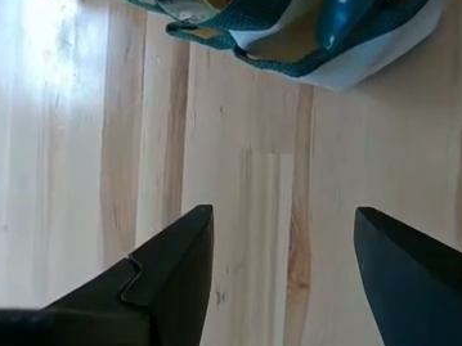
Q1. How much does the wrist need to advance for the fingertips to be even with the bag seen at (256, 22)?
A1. 4.9 cm

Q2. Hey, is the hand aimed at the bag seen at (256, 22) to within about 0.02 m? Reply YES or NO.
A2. NO

